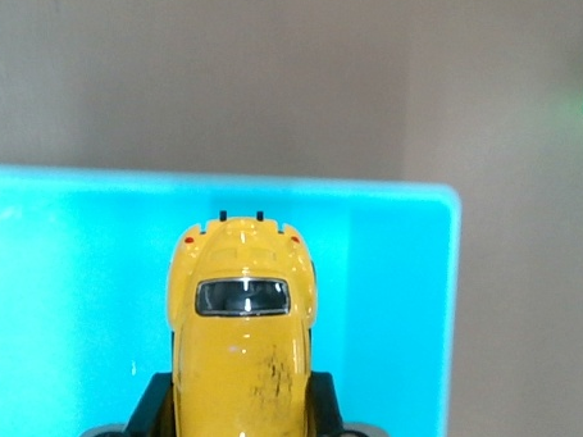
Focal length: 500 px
Prompt: What is the distance between the camera and the turquoise bin @ (13, 322)? Report lengths in centimetres. Reply in plain English.
Response: Somewhere near 27.7 cm.

Prompt: At what distance from the camera does the point at (390, 417) appear? Report lengths in centimetres. Reply in plain English.
Response: 32.8 cm, roughly.

Prompt: How far off is the yellow beetle car @ (241, 360) from whoever took this picture? Report lengths in centimetres. Reply in plain English.
Response: About 13.5 cm from the camera.

Prompt: How far apart are the yellow beetle car @ (241, 360) and the turquoise bin @ (13, 322) in real space, point to point? Report lengths in centimetres. Reply in plain English.
Response: roughly 20.5 cm

Prompt: depth from camera for the point at (41, 72)
Report lengths in centimetres. Reply in plain English.
Response: I'd say 27.3 cm.

Prompt: The point at (501, 281) vs the point at (369, 35): is the first one nearer the camera? (Y/N)
Response: N

Prompt: For this image, is the point at (336, 177) less than 50 cm away from the camera? (Y/N)
Response: Y

Prompt: Along the viewing direction, how far away is the point at (459, 7)? Report lengths in centimetres. Reply in plain English.
Response: Somewhere near 39.0 cm.

